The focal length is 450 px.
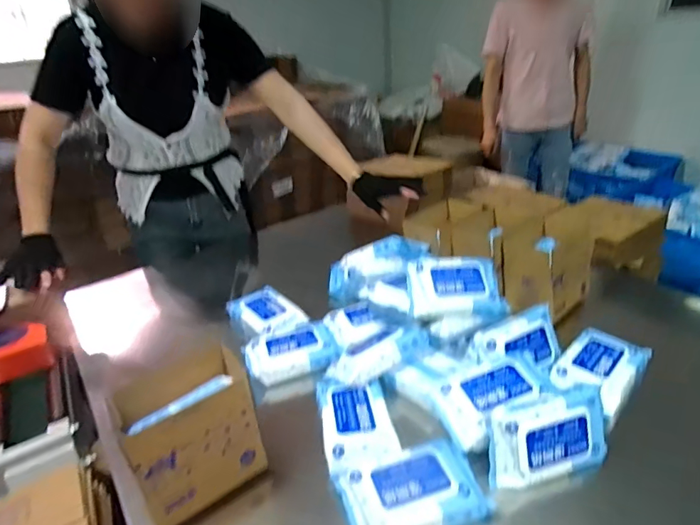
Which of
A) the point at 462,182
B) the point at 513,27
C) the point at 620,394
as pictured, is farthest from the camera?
the point at 462,182

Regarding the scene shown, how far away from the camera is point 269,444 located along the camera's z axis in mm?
827

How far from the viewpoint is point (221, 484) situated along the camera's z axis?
0.60 m

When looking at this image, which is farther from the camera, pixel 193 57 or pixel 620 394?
pixel 193 57

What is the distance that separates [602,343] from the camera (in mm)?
771

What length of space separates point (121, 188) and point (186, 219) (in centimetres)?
18.3

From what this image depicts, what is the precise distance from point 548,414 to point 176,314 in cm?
110.7

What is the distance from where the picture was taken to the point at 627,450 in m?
1.25

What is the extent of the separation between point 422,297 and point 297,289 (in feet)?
2.59

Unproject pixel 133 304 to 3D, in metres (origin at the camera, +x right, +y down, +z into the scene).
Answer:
(-0.685, 0.134, 1.434)

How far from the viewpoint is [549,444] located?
0.59 m

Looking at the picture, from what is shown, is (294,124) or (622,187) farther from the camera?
(622,187)

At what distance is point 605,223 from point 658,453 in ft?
2.07

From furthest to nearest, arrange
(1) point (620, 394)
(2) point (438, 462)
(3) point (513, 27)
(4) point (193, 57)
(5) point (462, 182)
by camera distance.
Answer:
(5) point (462, 182) → (3) point (513, 27) → (4) point (193, 57) → (1) point (620, 394) → (2) point (438, 462)

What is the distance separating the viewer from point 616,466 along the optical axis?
1.27m

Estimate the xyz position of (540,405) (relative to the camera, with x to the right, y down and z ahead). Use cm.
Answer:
(25.2, 19.0, 60.0)

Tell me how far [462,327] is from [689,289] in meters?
0.97

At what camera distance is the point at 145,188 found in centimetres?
119.6

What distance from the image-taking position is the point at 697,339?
1.18 metres

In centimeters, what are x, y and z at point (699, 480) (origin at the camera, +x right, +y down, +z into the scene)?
(84.2, 52.5, 109.2)

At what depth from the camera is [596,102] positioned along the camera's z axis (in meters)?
2.45

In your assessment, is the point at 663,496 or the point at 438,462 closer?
the point at 438,462

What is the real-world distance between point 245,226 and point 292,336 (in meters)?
0.66
